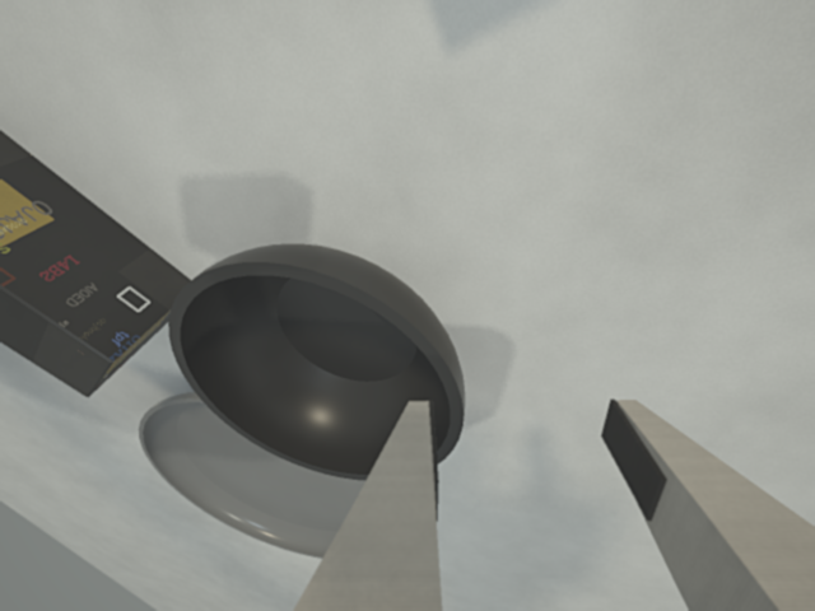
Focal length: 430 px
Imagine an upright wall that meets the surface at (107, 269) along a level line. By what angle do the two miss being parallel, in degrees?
0

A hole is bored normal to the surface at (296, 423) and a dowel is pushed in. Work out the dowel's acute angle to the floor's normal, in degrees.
69

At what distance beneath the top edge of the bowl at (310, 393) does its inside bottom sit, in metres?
0.037

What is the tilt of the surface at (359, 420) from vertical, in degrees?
36

